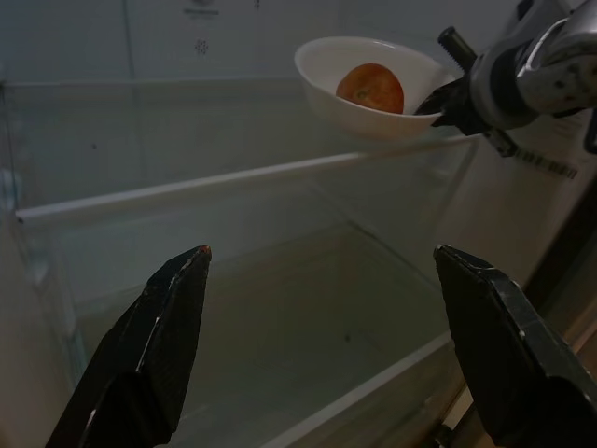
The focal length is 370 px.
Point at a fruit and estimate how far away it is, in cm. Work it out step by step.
Pixel: (369, 86)
Edge pixels: (343, 78), (403, 93)
Size in the image = sqrt((403 - 343)**2 + (93 - 78)**2) = 62 px
Real size ~ 6.2 cm
Depth = focal length * real size / size in the image = 370 * 6.2 / 62 = 37.0 cm
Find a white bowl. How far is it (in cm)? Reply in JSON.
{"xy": [374, 123], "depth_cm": 32.0}
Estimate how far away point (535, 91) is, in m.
0.253
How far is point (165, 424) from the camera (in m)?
0.071
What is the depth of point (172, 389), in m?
0.074
